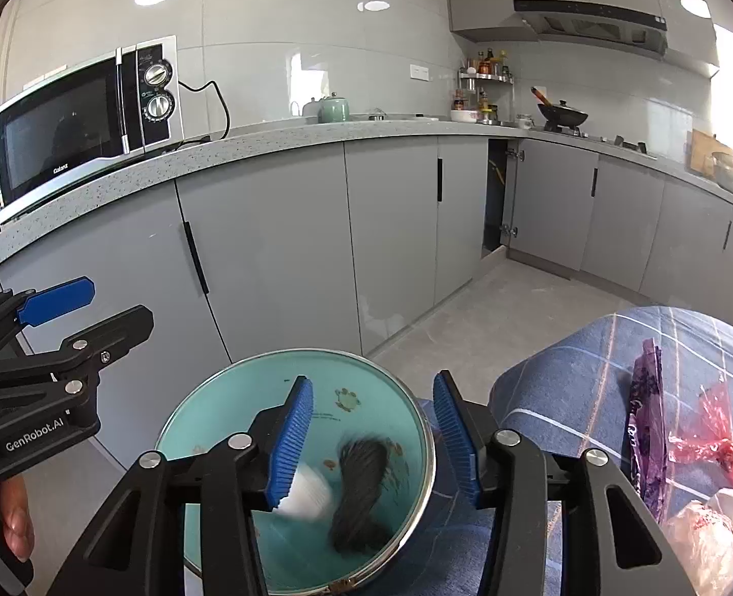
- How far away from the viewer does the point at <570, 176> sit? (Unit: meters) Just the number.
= 1.28
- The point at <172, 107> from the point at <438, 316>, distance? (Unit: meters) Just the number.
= 1.21
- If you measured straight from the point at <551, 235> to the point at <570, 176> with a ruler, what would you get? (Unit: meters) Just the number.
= 0.36
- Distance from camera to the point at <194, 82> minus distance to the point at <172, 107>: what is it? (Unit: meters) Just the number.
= 0.32
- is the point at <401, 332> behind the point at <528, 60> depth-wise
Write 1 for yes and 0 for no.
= 0
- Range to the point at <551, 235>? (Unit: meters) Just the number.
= 1.51
